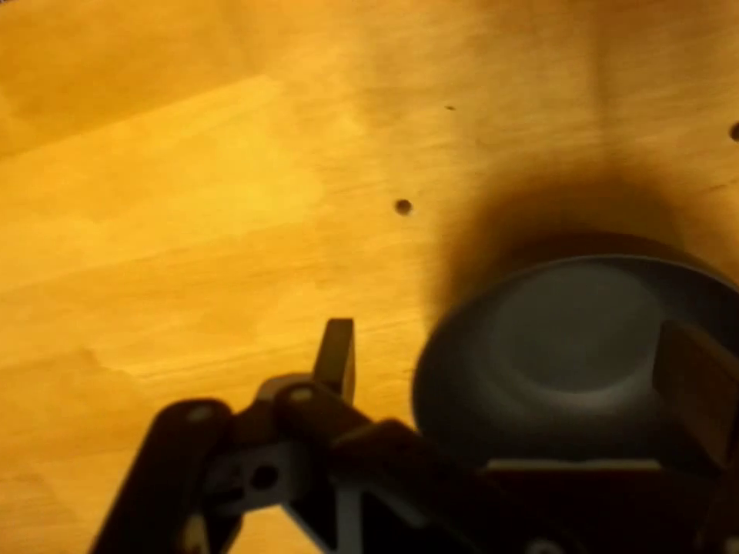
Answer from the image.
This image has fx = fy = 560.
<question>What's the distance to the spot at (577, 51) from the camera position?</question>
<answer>249 mm</answer>
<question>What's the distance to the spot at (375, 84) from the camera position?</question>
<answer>275 mm</answer>
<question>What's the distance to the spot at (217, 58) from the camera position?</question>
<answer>283 mm</answer>
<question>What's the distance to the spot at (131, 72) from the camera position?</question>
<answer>296 mm</answer>
